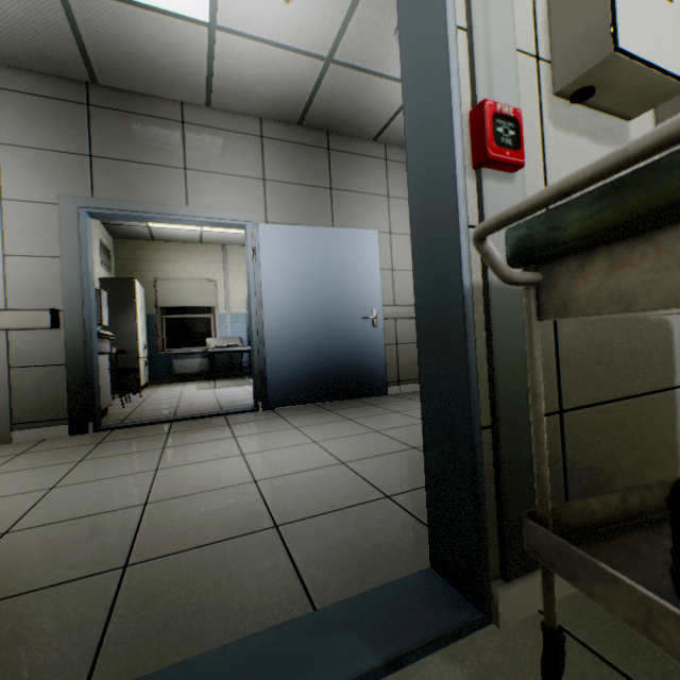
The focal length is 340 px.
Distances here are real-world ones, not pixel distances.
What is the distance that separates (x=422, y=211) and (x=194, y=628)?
1.24 metres

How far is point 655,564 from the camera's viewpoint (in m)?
0.63

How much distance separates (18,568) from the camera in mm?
1140

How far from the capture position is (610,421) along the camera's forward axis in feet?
3.34

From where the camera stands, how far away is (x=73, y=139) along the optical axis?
3170mm

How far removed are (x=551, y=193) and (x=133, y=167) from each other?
4005 millimetres

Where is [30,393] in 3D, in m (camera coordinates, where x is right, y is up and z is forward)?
(-2.72, -0.47, 2.99)

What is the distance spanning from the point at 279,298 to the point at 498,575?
10.8ft

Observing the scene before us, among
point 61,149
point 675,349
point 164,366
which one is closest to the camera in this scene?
point 675,349

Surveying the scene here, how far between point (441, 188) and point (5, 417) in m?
3.86

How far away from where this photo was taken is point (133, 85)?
129 inches

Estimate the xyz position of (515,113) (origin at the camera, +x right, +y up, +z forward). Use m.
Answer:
(0.43, 0.55, 0.83)

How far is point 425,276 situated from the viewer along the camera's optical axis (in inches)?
37.3

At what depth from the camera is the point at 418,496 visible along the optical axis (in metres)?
1.50

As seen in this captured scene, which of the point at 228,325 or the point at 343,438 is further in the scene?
the point at 228,325

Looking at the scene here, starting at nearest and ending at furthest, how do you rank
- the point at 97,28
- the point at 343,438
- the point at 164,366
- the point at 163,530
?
1. the point at 163,530
2. the point at 343,438
3. the point at 97,28
4. the point at 164,366

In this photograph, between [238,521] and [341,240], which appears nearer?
[238,521]

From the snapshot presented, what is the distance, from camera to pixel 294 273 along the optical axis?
382 cm

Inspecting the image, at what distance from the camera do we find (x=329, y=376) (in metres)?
3.92

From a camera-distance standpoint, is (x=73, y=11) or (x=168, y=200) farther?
(x=168, y=200)

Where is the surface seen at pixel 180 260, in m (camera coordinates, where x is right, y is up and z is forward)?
(-3.79, 1.88, 8.05)

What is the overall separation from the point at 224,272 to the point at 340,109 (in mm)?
5486

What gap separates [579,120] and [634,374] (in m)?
0.79
